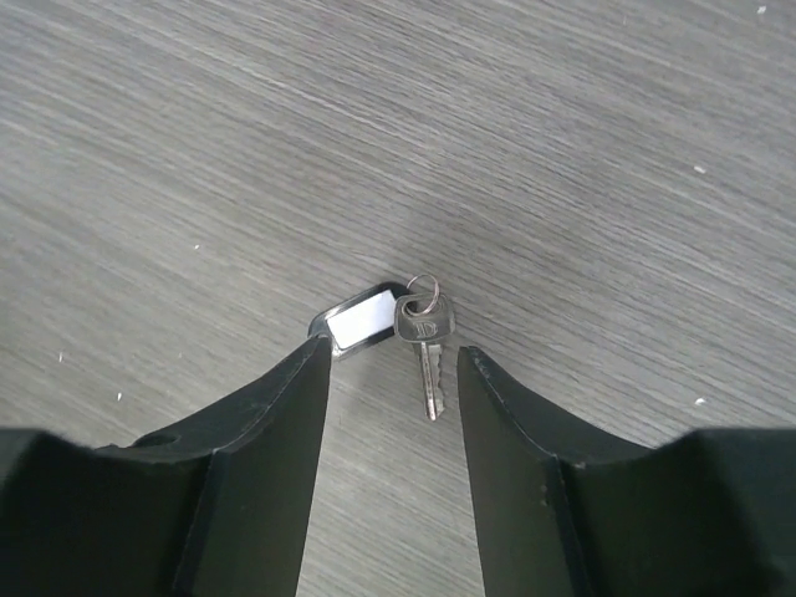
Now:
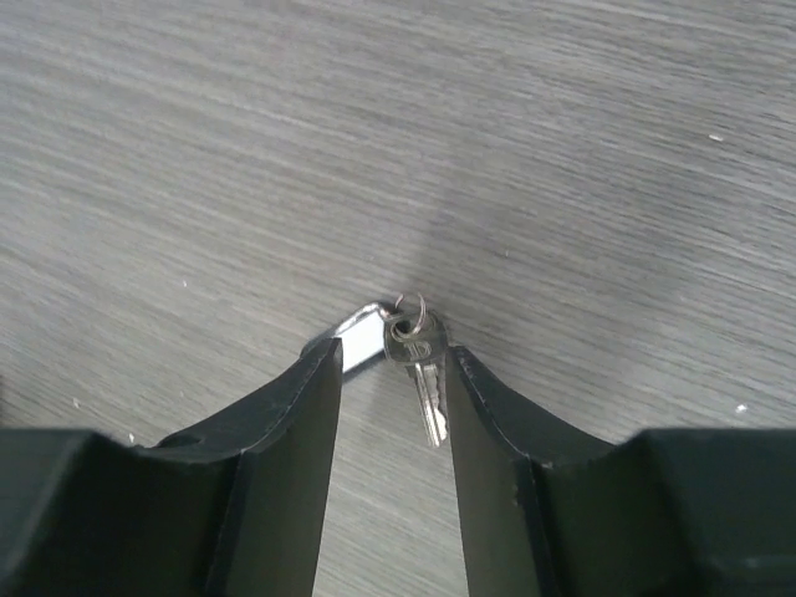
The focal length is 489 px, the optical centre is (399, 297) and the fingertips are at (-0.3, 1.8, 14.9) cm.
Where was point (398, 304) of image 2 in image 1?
[409, 285]
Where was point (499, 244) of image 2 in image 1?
[507, 239]
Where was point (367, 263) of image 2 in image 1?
[383, 244]
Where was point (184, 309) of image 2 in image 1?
[192, 271]
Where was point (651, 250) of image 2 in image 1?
[638, 259]
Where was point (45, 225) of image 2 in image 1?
[48, 173]
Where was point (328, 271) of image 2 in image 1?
[345, 248]
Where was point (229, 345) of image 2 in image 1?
[237, 310]
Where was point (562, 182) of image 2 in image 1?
[569, 191]
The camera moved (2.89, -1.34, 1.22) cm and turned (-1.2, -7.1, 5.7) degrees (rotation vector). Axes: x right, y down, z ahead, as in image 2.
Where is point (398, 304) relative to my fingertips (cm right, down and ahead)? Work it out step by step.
In image 1: (409, 285)
Lens distortion: small
Without the rotation = (409, 285) rotated by (1.2, 7.1, -5.7) degrees = (468, 271)
Disparity in x = 468 - 398 = 70 px
Pixels from centre = 468 - 399 = 69 px
Depth = (focal length * move right - pixels from centre * move ahead) / disparity = (489 * 2.89 - 69 * 1.22) / 70 = (1413.21 - 84.18) / 70 = 1329.03 / 70 = 19.0 cm
Right of the camera = (x - centre x) * depth / focal length = (398 - 399) * 19.0 / 489 = 0.0 cm
Down from the camera = (y - centre y) * depth / focal length = (304 - 297) * 19.0 / 489 = 0.3 cm
From the fingertips = (right, down, depth) - fingertips = (0.0, 0.3, 19.0) - (-0.3, 1.8, 14.9) = (0.3, -1.5, 4.1) cm
Would the fingertips close on that exact spot? no
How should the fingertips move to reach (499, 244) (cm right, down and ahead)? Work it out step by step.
In image 1: (507, 239)
Lens distortion: small
Without the rotation = (507, 239) rotated by (1.2, 7.1, -5.7) degrees = (566, 212)
Disparity in x = 566 - 499 = 67 px
Pixels from centre = 566 - 399 = 167 px
Depth = (focal length * move right - pixels from centre * move ahead) / disparity = (489 * 2.89 - 167 * 1.22) / 67 = (1413.21 - 203.74) / 67 = 1209.47 / 67 = 18.1 cm
Right of the camera = (x - centre x) * depth / focal length = (499 - 399) * 18.1 / 489 = 3.7 cm
Down from the camera = (y - centre y) * depth / focal length = (244 - 297) * 18.1 / 489 = -2.0 cm
From the fingertips = (right, down, depth) - fingertips = (3.7, -2.0, 18.1) - (-0.3, 1.8, 14.9) = (4.0, -3.8, 3.2) cm
Would the fingertips close on that exact spot? no
